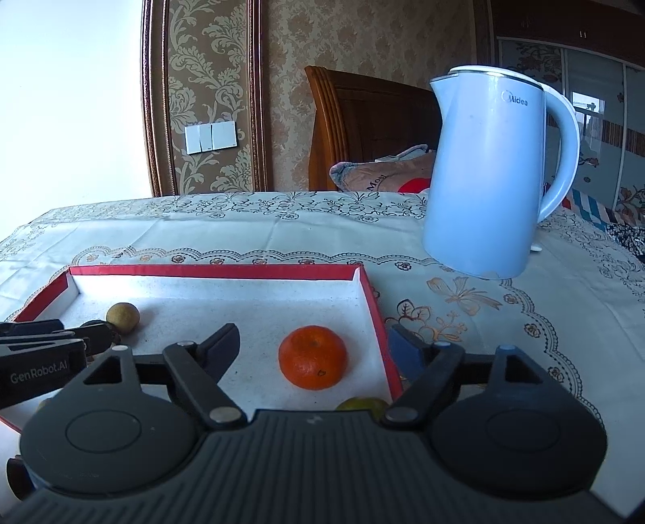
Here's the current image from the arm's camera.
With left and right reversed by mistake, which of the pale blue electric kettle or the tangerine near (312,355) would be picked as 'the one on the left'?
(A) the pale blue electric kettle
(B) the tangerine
A

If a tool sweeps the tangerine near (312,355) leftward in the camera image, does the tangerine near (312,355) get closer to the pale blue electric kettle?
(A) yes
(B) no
B

